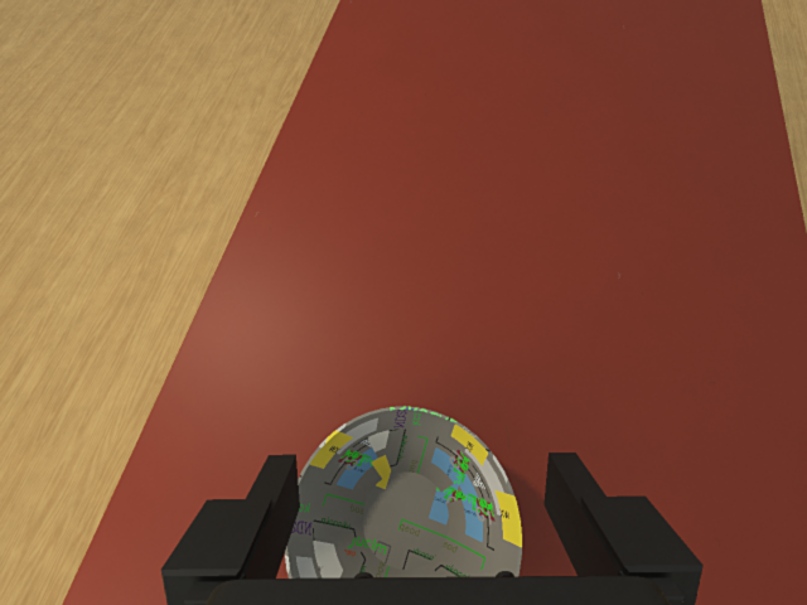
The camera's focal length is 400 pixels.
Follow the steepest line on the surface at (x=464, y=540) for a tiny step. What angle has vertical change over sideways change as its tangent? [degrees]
~52 degrees.
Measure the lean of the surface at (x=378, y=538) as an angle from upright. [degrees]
~90 degrees.
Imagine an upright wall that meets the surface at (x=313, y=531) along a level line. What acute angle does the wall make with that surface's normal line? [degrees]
~58 degrees.
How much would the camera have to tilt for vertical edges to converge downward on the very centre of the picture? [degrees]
~24 degrees.
